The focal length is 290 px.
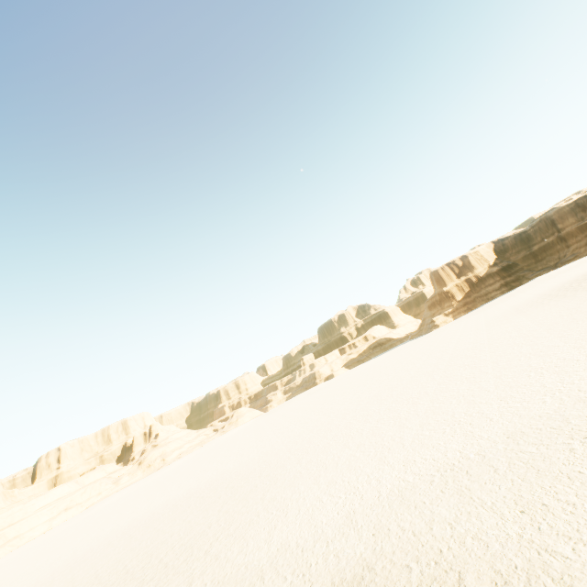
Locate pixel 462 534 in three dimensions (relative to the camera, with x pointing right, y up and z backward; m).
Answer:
(3.70, -5.27, -6.43)

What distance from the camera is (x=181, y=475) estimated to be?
146ft

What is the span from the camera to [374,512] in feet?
29.4

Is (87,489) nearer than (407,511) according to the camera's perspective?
No

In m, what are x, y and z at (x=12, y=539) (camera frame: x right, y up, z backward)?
(-57.80, -50.63, -60.34)

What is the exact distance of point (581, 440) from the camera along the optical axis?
24.6ft

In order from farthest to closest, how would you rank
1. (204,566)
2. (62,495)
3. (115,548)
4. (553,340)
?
(62,495) → (115,548) → (553,340) → (204,566)

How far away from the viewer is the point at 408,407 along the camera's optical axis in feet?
60.7

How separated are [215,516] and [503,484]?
15.3 metres

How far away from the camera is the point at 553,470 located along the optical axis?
274 inches

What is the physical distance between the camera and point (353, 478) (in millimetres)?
12172

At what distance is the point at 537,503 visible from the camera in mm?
6227

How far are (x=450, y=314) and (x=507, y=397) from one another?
74033 millimetres

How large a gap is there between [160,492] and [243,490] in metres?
26.5

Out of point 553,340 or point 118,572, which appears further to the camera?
point 553,340

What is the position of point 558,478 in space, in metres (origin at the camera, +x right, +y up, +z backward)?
(5.98, -4.18, -6.63)

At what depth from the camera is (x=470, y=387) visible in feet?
53.5

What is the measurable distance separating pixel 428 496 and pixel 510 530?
2.71 metres

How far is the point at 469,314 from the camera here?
70.2 metres

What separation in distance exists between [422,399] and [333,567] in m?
13.4

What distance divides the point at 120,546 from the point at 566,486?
87.2 ft

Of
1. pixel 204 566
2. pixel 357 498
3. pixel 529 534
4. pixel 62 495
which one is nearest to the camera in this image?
pixel 529 534

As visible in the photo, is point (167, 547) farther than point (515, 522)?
Yes
